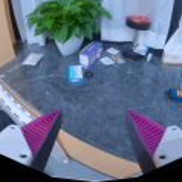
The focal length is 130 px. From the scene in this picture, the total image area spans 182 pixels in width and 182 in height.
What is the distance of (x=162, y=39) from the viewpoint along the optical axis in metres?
0.765

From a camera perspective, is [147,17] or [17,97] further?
[147,17]

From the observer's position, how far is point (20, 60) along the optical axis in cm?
82.8

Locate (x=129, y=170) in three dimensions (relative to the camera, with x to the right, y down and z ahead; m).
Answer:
(0.209, 0.481, 0.651)

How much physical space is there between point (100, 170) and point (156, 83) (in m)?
0.889

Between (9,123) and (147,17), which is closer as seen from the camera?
(147,17)

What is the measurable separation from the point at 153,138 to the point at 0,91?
38.42 inches

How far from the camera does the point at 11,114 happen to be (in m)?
0.756

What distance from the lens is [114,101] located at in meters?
0.619

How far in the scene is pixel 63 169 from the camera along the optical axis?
1138 mm

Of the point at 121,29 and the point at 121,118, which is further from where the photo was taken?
the point at 121,29

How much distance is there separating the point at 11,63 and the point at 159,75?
983 mm

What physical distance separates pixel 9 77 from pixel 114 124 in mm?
647

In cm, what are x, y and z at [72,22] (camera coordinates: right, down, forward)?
(-9.7, -34.4, 61.0)

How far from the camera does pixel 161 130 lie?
105 mm

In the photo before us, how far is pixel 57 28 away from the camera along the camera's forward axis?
62.4 cm

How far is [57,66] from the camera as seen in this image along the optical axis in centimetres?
79.0

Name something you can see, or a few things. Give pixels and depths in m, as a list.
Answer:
- small white block [149, 57]: 0.861 m
- pale box [91, 51]: 0.739 m
- white pot [69, 46]: 0.811 m
- grey table [107, 104]: 0.607 m
- blue box [75, 72]: 0.712 m
